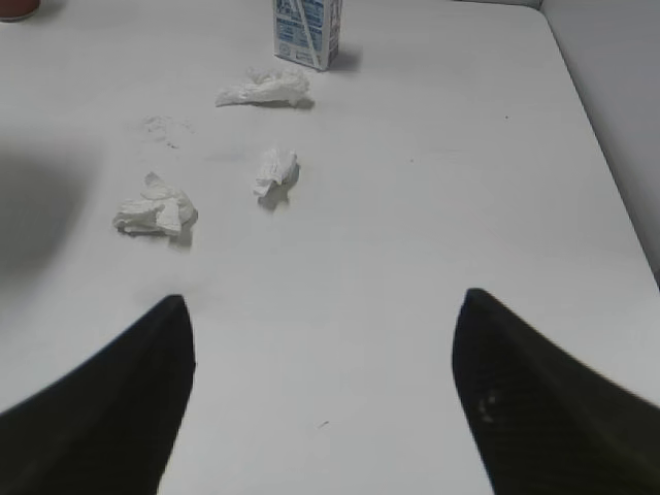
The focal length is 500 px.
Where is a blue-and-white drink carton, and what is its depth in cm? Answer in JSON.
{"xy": [306, 28], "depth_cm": 51.5}
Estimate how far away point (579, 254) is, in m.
0.403
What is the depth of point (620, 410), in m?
0.073
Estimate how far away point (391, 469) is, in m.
0.306
